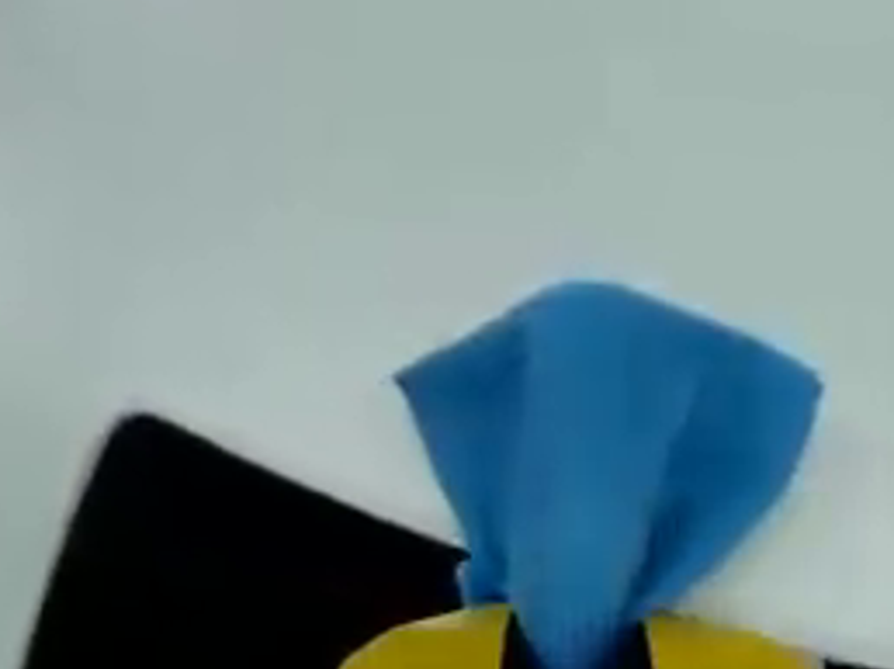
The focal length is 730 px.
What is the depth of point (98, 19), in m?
0.288
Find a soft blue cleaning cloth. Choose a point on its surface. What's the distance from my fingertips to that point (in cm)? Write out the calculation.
Where the fingertips would meet: at (601, 585), depth ~ 12.8 cm
Soft blue cleaning cloth: at (611, 435), depth ~ 10.8 cm
Forward = object depth - fingertip depth = 10.8 - 12.8 = -2.0 cm
Right of the fingertips ~ -0.1 cm
Down from the fingertips ~ -3.3 cm
Distance = sqrt(forward**2 + right**2 + down**2) = sqrt((-2.0)**2 + (-0.1)**2 + (-3.3)**2) = 3.9 cm
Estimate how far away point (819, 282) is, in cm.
15.5
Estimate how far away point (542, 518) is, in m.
0.103
